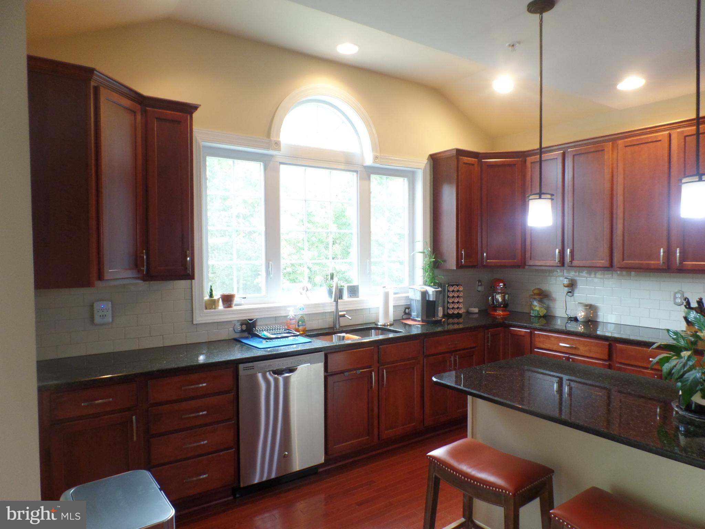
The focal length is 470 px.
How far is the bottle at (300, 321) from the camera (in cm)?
366.7
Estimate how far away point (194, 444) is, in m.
2.678
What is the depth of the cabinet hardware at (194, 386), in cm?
267.5
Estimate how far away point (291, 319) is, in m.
3.611
